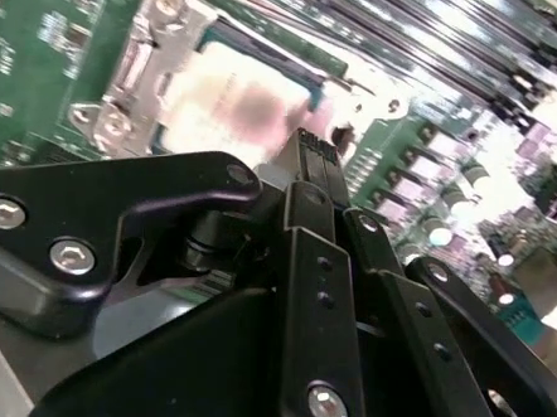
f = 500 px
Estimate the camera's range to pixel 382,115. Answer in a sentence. The distance between the camera and pixel 382,115 comes out to 175 mm.
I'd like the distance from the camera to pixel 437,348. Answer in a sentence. The camera sees pixel 437,348 at a depth of 87 mm.
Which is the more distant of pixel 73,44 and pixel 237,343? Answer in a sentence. As for pixel 73,44 and pixel 237,343, the farther away is pixel 73,44.
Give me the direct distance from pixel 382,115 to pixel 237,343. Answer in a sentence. The segment joining pixel 382,115 and pixel 237,343 has a length of 120 mm.
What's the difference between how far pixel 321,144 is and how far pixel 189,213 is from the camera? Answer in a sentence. In this image, pixel 321,144 is behind pixel 189,213 by roughly 54 mm.
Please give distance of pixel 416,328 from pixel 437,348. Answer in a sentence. A straight line from pixel 416,328 to pixel 437,348 would be 5 mm long.
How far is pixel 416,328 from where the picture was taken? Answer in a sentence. Pixel 416,328 is at a depth of 88 mm.
